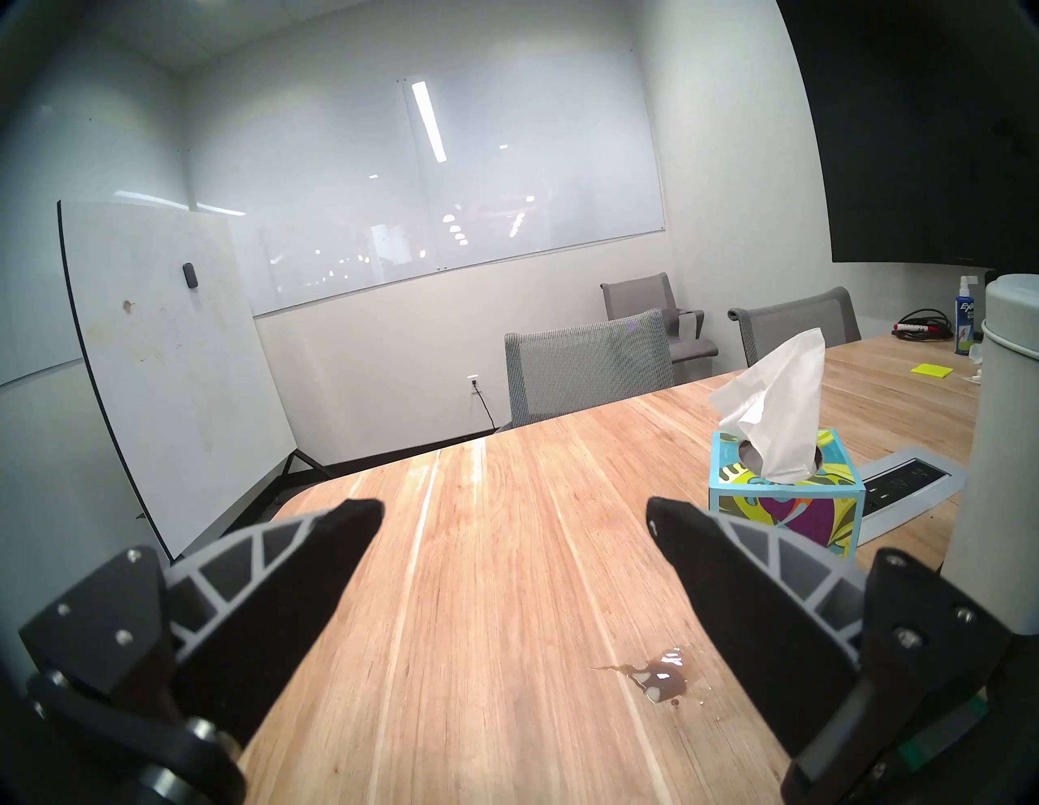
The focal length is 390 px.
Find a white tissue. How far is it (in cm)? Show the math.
Position in the image: (776, 405)
Endpoints: (757, 362), (816, 446)
Span in pixels = √((816 - 757)² + (446 - 362)²) = 103 px
True span ≈ 7.8 cm
Depth = focal length × true span / span in pixels = 390 × 7.8 / 103 = 29.5 cm
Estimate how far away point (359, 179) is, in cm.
221.1
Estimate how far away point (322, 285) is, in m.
2.334
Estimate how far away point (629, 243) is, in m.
2.449
